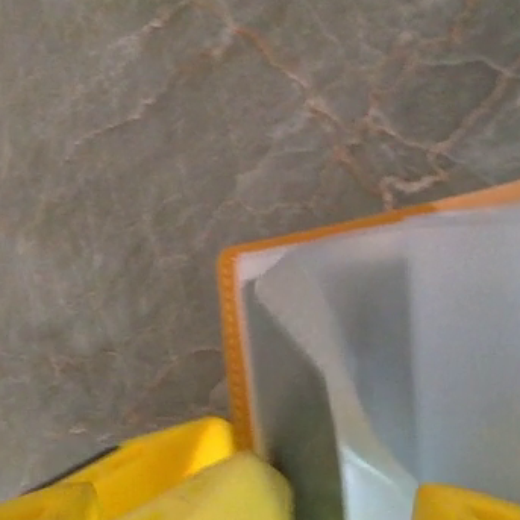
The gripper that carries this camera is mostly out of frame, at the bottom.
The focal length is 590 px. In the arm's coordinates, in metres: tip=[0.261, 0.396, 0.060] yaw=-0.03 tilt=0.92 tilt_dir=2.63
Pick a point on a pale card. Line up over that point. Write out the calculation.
Pale card: at (387, 431)
Where the gripper would land: (375, 466)
Gap right in the picture ≈ 0.000 m
Gap up in the picture ≈ 0.006 m
Picture right, in the arm's axes = (cos(yaw), sin(yaw)) = (cos(-0.03), sin(-0.03)) = (1.000, -0.030)
Picture up, in the arm's axes = (-sin(yaw), cos(yaw)) = (0.030, 1.000)
Move = gap right × picture right + gap up × picture up = 0.000 × (1.000, -0.030) + 0.006 × (0.030, 1.000) = (0.000, 0.006) m
Goal = tip + move = (0.261, 0.396) + (0.000, 0.006) = (0.261, 0.402) m
Distance to move = √(0.000² + 0.006²) = 0.006 m
Lined up before moving (within 0.02 m)? 0.006 < 0.02, so yes
